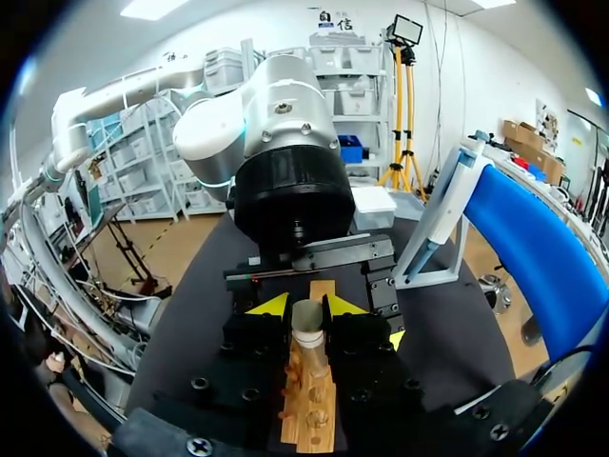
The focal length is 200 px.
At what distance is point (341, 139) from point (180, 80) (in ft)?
6.069

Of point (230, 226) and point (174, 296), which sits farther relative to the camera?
point (230, 226)

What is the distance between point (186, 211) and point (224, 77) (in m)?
1.657

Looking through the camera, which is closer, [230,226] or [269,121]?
[269,121]

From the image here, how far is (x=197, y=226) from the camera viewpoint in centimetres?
208.4

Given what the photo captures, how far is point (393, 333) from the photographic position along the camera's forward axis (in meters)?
0.118

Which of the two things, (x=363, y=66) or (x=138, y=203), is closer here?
(x=363, y=66)

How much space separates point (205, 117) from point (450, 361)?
19.51 inches

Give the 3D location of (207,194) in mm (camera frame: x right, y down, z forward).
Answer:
(-1157, -322, 2089)

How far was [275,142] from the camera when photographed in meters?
0.158

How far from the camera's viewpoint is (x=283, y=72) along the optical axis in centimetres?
18.5

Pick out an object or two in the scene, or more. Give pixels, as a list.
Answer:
- rack [310, 418]

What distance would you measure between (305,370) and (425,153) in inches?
102.26

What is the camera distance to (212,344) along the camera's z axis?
0.280m

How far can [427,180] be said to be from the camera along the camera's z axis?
2.272m

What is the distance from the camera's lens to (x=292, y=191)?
84 mm

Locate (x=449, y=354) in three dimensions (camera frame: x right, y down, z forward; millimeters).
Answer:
(228, 214, 210)

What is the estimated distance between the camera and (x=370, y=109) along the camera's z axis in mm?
1410
